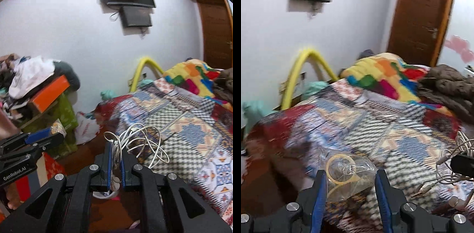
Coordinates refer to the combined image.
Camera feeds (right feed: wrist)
[INFO] 3D dist the brown jacket at [467, 95] to the surface at [267, 170] (cm): 118
[INFO] the surface at [424, 166] range from camera (cm): 50
[INFO] camera-to-brown jacket at [467, 95] distance (cm): 69
[INFO] the surface at [465, 167] depth (from camera) (cm): 13
[INFO] extra camera distance the surface at [267, 170] compared to the surface at [447, 125] (cm): 15
[INFO] 3D dist the surface at [465, 167] to the surface at [447, 125] (cm): 69
[INFO] the surface at [453, 54] distance from lens (cm): 195
